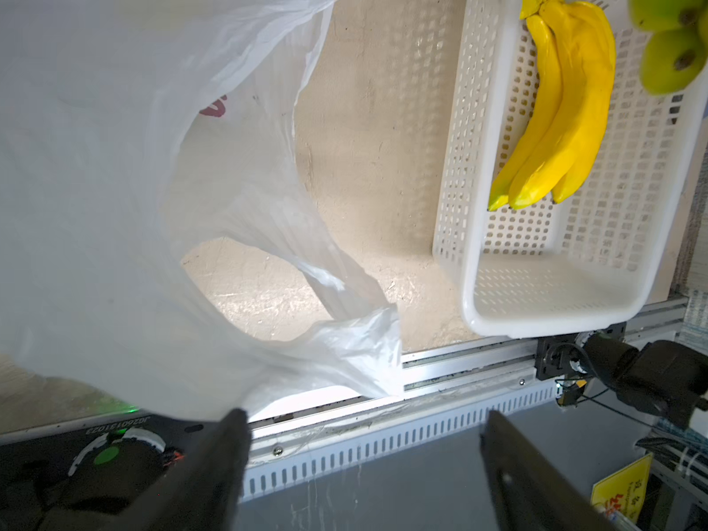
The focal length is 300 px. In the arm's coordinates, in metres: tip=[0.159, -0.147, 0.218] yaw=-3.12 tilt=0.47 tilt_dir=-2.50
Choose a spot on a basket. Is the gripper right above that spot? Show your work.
Basket: at (552, 268)
Spot straight below the gripper: (285, 272)
Gap right in the image ≈ 0.326 m
Gap up in the image ≈ -0.019 m
Image right, in the arm's axes = (cos(yaw), sin(yaw)) = (cos(-3.12), sin(-3.12)) = (-1.000, -0.022)
Image up, in the arm's axes = (-sin(yaw), cos(yaw)) = (0.022, -1.000)
Move = gap right × image right + gap up × image up = 0.326 × (-1.000, -0.022) + (-0.019) × (0.022, -1.000) = (-0.326, 0.012) m
Goal = tip + move = (0.159, -0.147) + (-0.326, 0.012) = (-0.167, -0.135) m
Distance to move = √((-0.326)² + 0.012²) = 0.326 m
Lined up (within 0.02 m)? 0.326 ≥ 0.02, so no
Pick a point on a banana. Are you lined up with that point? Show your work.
Banana: at (549, 93)
Spot straight below the gripper: (285, 272)
Gap right in the image ≈ 0.277 m
Gap up in the image ≈ 0.167 m
Image right, in the arm's axes = (cos(yaw), sin(yaw)) = (cos(-3.12), sin(-3.12)) = (-1.000, -0.022)
Image up, in the arm's axes = (-sin(yaw), cos(yaw)) = (0.022, -1.000)
Move = gap right × image right + gap up × image up = 0.277 × (-1.000, -0.022) + 0.167 × (0.022, -1.000) = (-0.273, -0.173) m
Goal = tip + move = (0.159, -0.147) + (-0.273, -0.173) = (-0.114, -0.320) m
Distance to move = √((-0.273)² + (-0.173)²) = 0.323 m
Lined up (within 0.02 m)? 0.323 ≥ 0.02, so no
